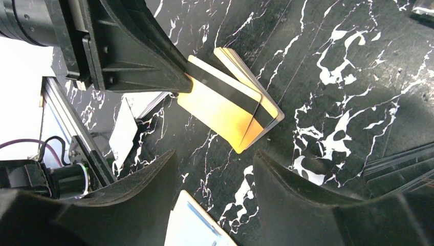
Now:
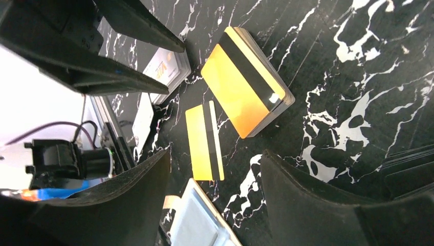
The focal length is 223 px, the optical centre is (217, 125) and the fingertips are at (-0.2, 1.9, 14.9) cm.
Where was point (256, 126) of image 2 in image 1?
[249, 139]
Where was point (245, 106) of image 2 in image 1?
[237, 122]
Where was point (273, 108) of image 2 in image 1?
[266, 125]
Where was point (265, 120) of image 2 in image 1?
[258, 135]
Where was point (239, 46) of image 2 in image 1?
[227, 66]
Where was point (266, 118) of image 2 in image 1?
[259, 133]
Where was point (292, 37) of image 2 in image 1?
[279, 59]
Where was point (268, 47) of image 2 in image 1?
[256, 68]
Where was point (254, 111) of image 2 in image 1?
[246, 126]
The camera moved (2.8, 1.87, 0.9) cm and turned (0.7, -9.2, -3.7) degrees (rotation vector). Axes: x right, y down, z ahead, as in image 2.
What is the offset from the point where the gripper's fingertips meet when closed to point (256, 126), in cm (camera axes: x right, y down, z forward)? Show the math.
In image 1: (249, 139)
Lens distortion: small
With the camera's turn undone = (249, 139) rotated by (-0.7, 9.2, 3.7) degrees = (286, 146)
Shift in x = 286 - 256 = 30 px
Pixels from centre = 286 - 217 = 69 px
Depth = (focal length · move right - pixels from centre · move ahead) / shift = (223 · 2.8 - 69 · 0.9) / 30 = (624.4 - 62.1) / 30 = 562.3 / 30 = 18.7 cm
Right of the camera = (x - centre x) · depth / focal length = (256 - 217) · 18.7 / 223 = 3.3 cm
Down from the camera = (y - centre y) · depth / focal length = (126 - 125) · 18.7 / 223 = 0.1 cm
From the fingertips = (right, down, depth) - fingertips = (3.3, 0.1, 18.7) - (-0.2, 1.9, 14.9) = (3.5, -1.8, 3.8) cm
Between the fingers? no
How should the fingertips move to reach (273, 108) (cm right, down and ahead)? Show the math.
In image 1: (266, 125)
Lens distortion: small
With the camera's turn undone = (266, 125) rotated by (-0.7, 9.2, 3.7) degrees = (305, 132)
Shift in x = 305 - 273 = 32 px
Pixels from centre = 305 - 217 = 88 px
Depth = (focal length · move right - pixels from centre · move ahead) / shift = (223 · 2.8 - 88 · 0.9) / 32 = (624.4 - 79.2) / 32 = 545.2 / 32 = 17.0 cm
Right of the camera = (x - centre x) · depth / focal length = (273 - 217) · 17.0 / 223 = 4.3 cm
Down from the camera = (y - centre y) · depth / focal length = (108 - 125) · 17.0 / 223 = -1.3 cm
From the fingertips = (right, down, depth) - fingertips = (4.3, -1.3, 17.0) - (-0.2, 1.9, 14.9) = (4.5, -3.2, 2.1) cm
Between the fingers? no
